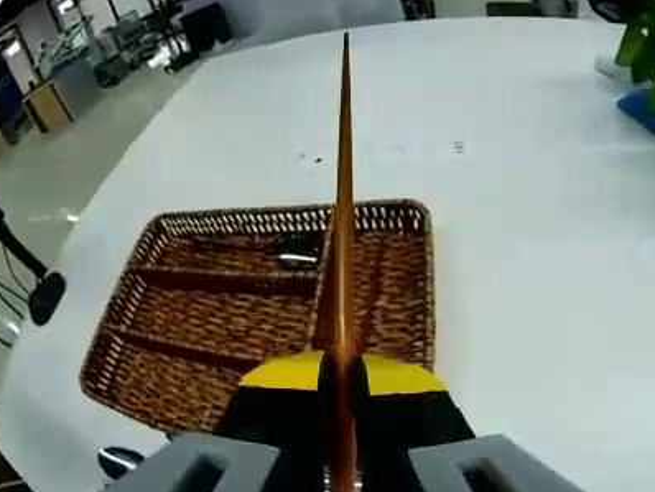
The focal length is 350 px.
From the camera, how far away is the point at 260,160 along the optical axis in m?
0.535

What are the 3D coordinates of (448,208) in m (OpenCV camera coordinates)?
(0.148, -0.045, 0.406)

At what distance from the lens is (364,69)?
0.696 meters

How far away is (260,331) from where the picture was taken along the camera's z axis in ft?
1.124

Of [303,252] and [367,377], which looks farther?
[303,252]

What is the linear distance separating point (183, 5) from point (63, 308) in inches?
171.45

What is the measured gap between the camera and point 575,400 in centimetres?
22.3

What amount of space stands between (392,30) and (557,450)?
3.190 ft

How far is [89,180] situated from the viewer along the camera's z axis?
2354mm

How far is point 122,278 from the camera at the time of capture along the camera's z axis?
0.375 meters

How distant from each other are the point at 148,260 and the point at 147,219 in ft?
0.414

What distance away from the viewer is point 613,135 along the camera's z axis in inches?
16.02

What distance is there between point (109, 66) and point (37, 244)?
3283mm

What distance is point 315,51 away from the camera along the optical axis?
31.09 inches

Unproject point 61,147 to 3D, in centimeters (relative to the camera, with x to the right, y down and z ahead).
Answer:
(-315.8, -105.1, 310.8)

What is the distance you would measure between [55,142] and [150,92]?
5.289 ft

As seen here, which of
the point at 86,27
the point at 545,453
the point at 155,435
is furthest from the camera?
the point at 86,27

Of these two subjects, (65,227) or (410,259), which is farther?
(65,227)

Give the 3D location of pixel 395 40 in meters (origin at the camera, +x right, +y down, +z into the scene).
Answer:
(0.173, -0.517, 0.758)

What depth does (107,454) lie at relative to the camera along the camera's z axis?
0.257m

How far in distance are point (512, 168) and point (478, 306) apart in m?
0.225

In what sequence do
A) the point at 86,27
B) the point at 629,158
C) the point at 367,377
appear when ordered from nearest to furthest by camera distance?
1. the point at 367,377
2. the point at 629,158
3. the point at 86,27
